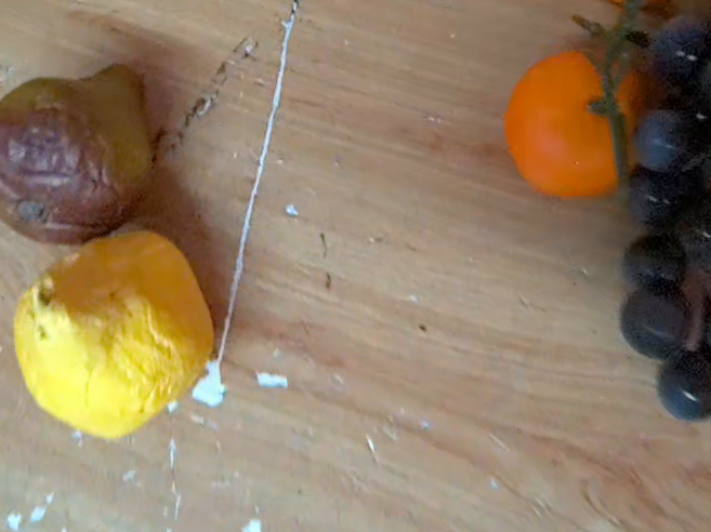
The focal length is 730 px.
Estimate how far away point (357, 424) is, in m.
0.231
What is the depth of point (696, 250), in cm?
19.9
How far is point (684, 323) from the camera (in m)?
0.202
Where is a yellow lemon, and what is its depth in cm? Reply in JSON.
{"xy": [110, 323], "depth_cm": 19.8}
